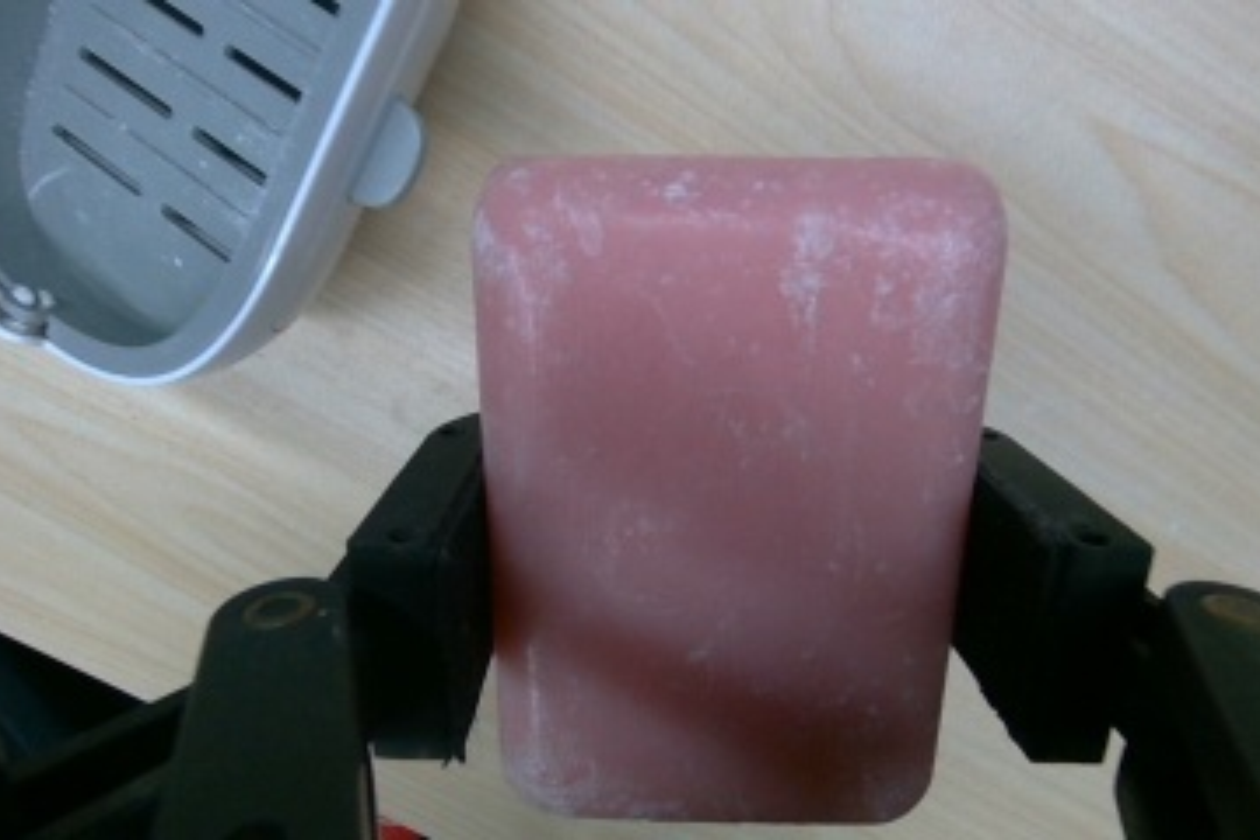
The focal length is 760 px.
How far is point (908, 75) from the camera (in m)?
0.166
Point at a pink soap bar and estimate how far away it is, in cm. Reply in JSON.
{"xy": [736, 306], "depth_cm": 6.9}
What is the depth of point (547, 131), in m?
0.174
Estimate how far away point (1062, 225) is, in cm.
17.3
